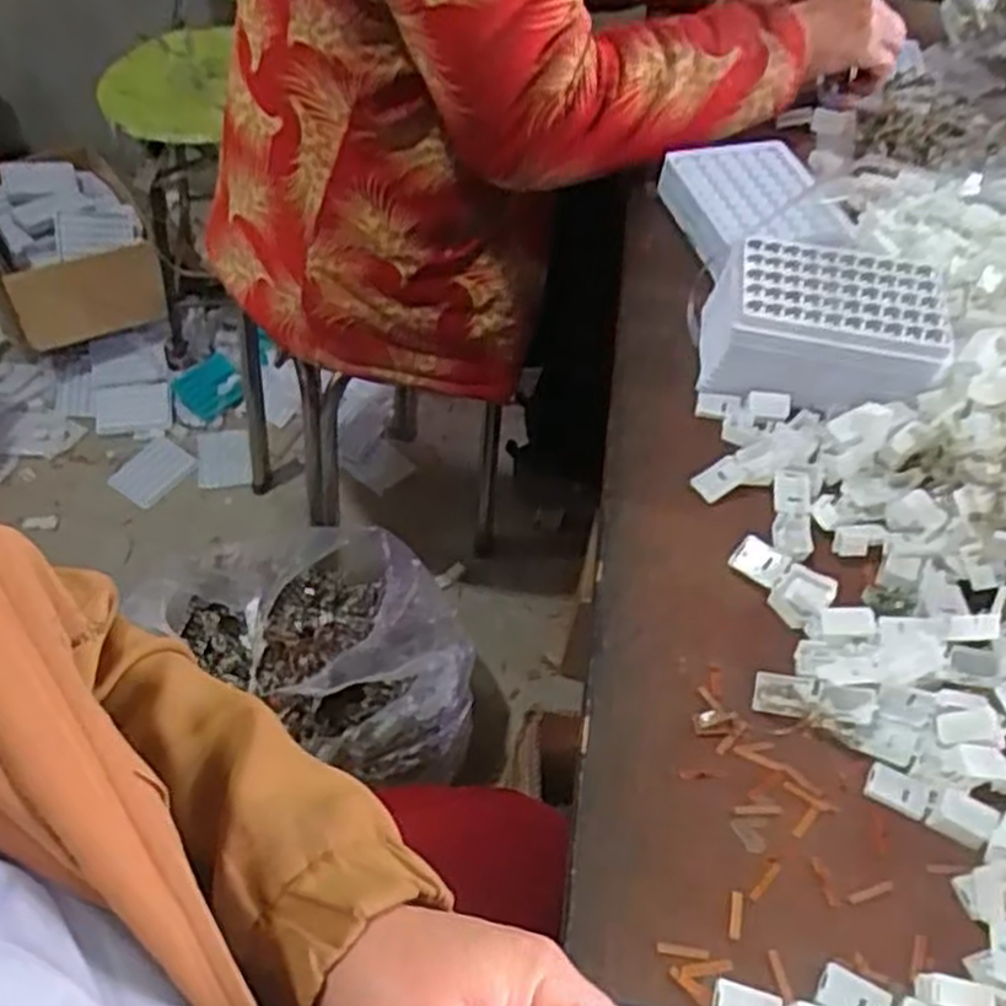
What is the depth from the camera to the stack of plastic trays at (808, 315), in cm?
57.6
